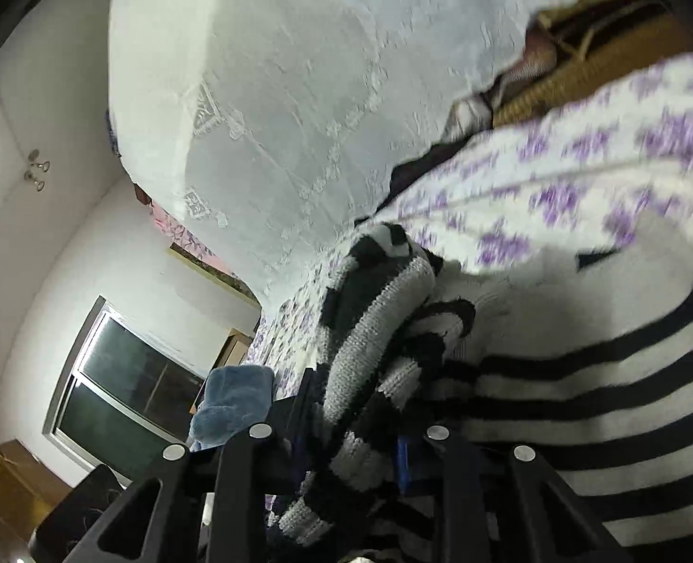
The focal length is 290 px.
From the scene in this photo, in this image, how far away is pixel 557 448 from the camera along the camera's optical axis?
9.4 centimetres

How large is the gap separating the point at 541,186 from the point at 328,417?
26.4 cm

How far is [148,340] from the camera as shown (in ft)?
5.324

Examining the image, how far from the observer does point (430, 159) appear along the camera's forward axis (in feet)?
1.721

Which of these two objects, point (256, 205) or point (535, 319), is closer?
point (535, 319)

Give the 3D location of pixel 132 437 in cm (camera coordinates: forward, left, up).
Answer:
(140.0, 153.4, -106.0)

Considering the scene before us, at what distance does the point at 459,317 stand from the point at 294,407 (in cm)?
6.9

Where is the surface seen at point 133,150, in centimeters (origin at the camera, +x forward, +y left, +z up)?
(88.9, 90.0, 58.1)

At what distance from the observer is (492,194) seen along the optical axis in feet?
0.926

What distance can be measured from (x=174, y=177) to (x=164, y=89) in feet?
1.296

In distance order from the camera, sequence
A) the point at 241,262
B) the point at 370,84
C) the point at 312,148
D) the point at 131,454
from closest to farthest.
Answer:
the point at 370,84 → the point at 312,148 → the point at 241,262 → the point at 131,454

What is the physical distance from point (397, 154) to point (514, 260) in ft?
1.388

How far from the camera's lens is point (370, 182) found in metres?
0.663

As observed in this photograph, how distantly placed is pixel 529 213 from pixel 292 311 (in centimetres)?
83.5

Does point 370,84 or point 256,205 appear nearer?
point 370,84

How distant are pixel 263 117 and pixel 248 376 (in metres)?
0.604

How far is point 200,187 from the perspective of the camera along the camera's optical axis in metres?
0.895

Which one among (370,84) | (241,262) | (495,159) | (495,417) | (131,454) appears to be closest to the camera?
(495,417)

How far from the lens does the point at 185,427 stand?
1.632m

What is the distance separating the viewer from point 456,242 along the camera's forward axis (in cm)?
32.4

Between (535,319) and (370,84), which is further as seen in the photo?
(370,84)

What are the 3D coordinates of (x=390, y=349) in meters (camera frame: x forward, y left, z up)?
(0.091, -0.014, -0.022)

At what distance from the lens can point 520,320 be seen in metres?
0.165
